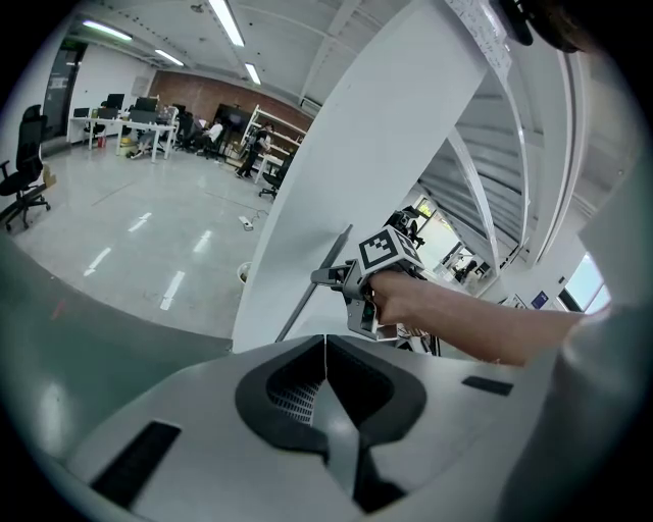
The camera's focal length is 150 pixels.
> Please tell me the depth of point (231, 202) as seen from the camera. [feet]
~7.4 feet
> Distance of point (288, 255) from the lens, in feet?
~1.1 feet
> Tell me the distance from the viewpoint to point (438, 171). [feet]
~2.0 feet
> is point (278, 184) more distant from the lens than point (214, 249)
Write 1 for yes and 0 for no.
1
> How much distance separates the camera from point (381, 298), in feet?
~0.7 feet
> Range to point (227, 155), in feet?
~12.8 feet
